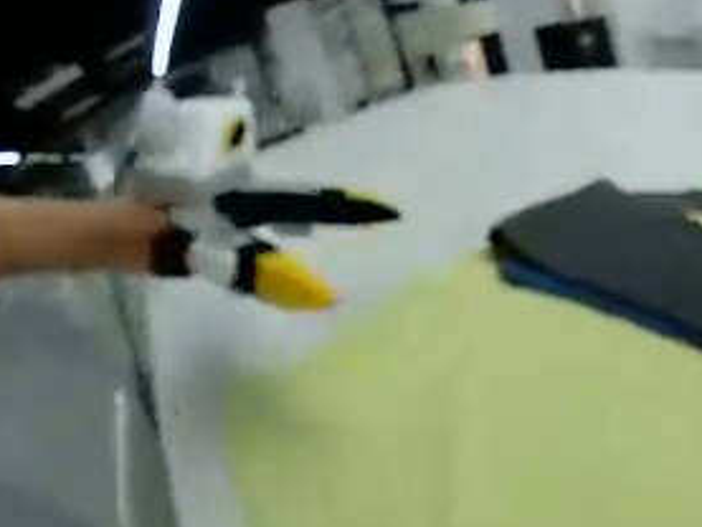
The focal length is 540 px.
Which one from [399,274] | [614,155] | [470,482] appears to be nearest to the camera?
[470,482]

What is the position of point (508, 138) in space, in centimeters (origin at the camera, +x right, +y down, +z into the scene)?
(19.0, -16.5, 65.1)

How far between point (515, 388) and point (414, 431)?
0.054m

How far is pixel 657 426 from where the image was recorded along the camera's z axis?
0.607 feet

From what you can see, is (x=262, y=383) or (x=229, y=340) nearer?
(x=262, y=383)

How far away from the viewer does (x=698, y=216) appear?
0.995 feet

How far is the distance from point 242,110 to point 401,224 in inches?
8.20

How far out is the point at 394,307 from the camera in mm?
367

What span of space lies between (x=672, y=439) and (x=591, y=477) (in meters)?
0.038

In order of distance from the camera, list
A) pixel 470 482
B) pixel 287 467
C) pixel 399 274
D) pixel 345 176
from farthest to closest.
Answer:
pixel 345 176
pixel 399 274
pixel 287 467
pixel 470 482

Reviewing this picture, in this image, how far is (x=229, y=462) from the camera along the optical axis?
0.303m

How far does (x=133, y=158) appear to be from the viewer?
34.2 centimetres

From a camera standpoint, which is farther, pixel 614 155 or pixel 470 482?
pixel 614 155

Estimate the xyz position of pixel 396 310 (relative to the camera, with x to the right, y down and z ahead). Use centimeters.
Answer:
(3.1, 3.2, 36.3)

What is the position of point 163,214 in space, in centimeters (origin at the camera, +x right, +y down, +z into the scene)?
(-13.0, -3.8, 35.4)

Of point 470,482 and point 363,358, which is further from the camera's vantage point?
point 363,358

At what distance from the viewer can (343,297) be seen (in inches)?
16.56

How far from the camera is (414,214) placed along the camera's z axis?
51.5cm

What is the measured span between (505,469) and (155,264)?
283mm

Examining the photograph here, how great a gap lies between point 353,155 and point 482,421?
727mm

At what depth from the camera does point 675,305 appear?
238mm

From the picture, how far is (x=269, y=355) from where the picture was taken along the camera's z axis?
39.1cm

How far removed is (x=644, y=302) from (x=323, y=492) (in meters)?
0.194
